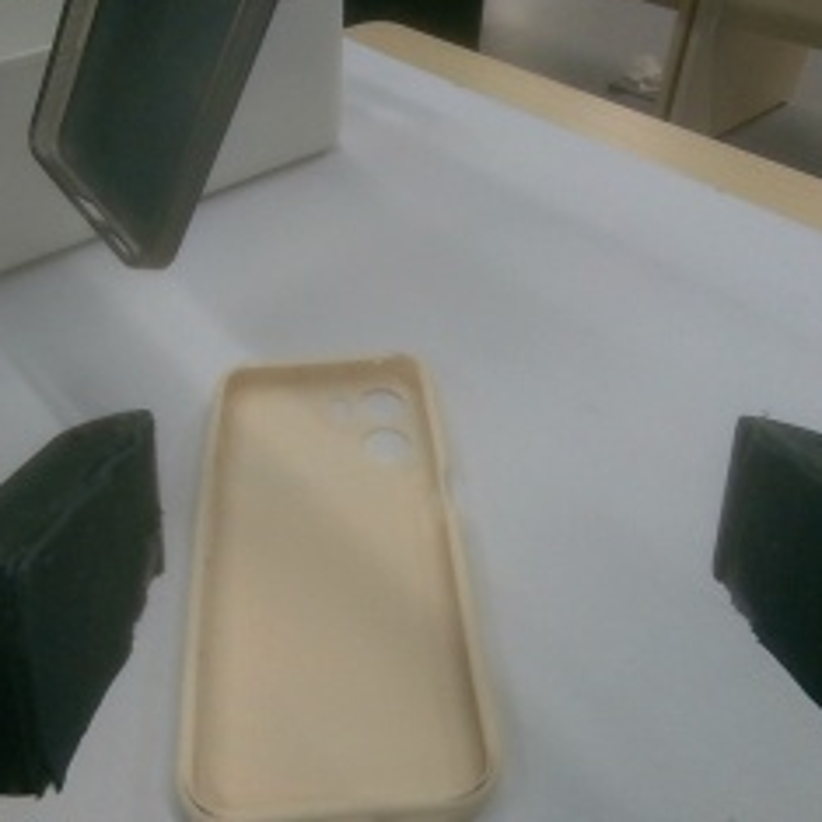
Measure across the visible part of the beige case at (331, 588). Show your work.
Physical size ≈ 8.3 cm
Opposite edges: (194, 591), (467, 586)
Apparent size = √((467 − 194)² + (591 − 586)²) = 273 px
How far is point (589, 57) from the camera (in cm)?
230.6
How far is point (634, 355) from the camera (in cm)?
31.0
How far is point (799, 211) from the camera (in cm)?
42.8
